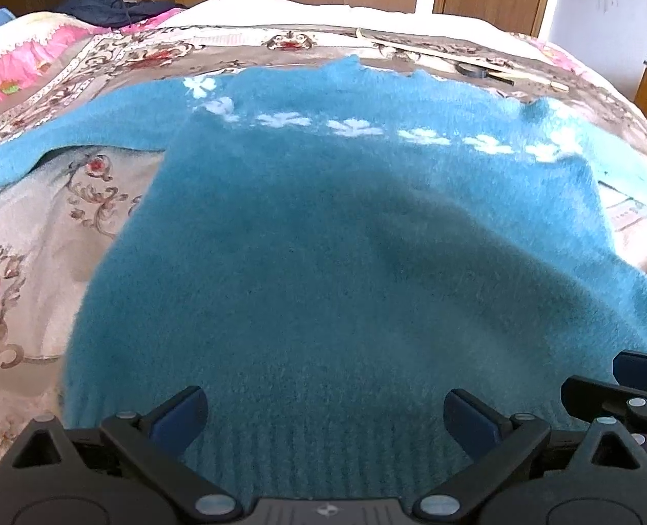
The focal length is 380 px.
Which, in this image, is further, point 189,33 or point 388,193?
point 189,33

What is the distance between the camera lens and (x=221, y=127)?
33.6cm

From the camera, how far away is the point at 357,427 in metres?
0.157

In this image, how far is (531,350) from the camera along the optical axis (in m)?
0.194

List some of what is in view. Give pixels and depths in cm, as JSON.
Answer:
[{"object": "ribbed hem", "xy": [324, 454], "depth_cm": 14.8}, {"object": "fuzzy blue sleeve", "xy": [32, 150], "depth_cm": 31.1}, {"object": "chest", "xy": [350, 265], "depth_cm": 23.0}]

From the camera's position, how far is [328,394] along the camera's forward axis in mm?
167

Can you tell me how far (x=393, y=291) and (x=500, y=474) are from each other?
6.20 inches

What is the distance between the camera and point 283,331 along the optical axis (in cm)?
19.0

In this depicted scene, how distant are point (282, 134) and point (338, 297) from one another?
200 millimetres

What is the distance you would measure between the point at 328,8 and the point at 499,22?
219.1 centimetres

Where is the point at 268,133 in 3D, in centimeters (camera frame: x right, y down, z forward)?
(-5.2, -12.2, 34.4)

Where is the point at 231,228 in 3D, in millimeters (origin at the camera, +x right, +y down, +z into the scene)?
(-59, -22, 243)

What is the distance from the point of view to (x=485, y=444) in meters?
0.099

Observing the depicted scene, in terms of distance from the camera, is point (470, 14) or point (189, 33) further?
point (470, 14)

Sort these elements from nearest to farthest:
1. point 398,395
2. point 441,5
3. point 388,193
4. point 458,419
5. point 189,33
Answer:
point 458,419
point 398,395
point 388,193
point 189,33
point 441,5

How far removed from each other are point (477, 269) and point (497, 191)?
0.124 metres

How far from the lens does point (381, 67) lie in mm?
598

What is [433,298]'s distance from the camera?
0.714 ft
